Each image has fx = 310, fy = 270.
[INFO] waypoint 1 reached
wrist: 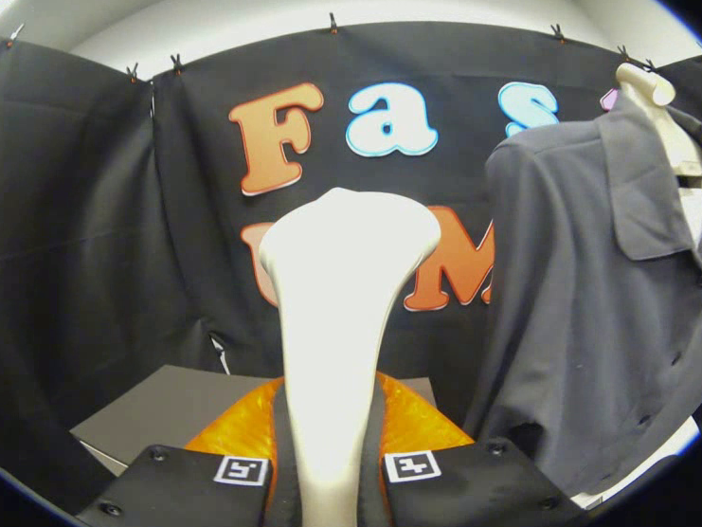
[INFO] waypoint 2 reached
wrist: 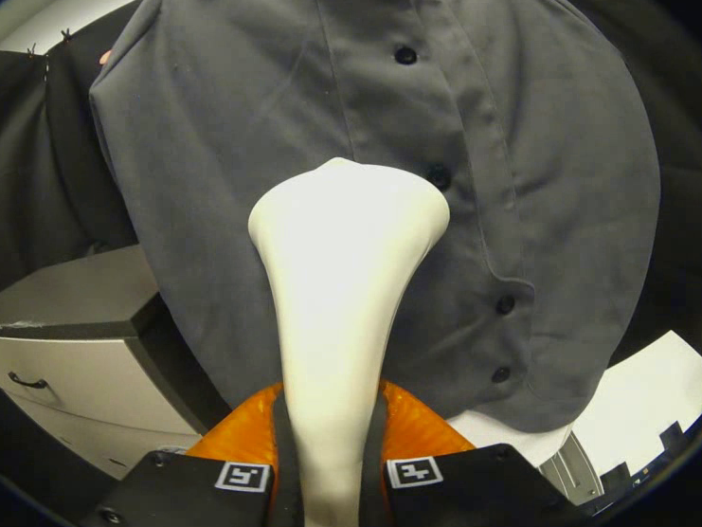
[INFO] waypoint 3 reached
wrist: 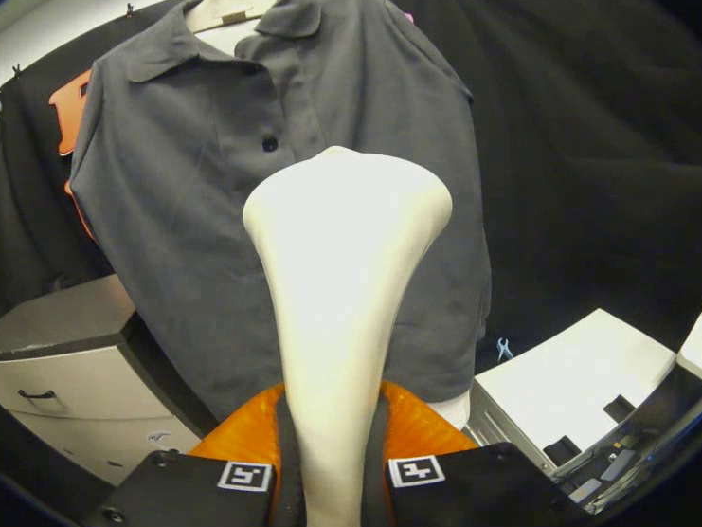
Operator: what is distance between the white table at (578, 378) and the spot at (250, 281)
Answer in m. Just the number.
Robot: 0.864
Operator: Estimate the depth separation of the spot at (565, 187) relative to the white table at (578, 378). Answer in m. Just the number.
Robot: 0.293
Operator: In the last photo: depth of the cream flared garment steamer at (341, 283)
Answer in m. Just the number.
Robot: 0.118
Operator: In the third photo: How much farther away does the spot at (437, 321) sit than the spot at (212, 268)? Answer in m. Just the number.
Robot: 0.059
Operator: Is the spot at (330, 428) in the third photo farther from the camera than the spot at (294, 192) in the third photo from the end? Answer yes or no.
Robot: No.
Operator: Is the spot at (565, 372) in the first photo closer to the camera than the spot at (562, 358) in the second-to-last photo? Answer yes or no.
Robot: Yes.
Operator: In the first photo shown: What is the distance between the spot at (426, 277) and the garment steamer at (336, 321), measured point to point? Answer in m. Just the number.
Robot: 0.705
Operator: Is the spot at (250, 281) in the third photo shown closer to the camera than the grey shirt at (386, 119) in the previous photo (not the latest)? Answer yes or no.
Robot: No.
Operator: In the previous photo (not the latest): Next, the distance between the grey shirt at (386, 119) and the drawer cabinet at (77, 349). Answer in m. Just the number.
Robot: 0.326
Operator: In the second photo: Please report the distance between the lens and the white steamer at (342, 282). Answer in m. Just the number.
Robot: 0.119
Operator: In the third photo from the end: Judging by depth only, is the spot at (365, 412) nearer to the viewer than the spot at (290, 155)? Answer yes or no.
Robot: Yes.
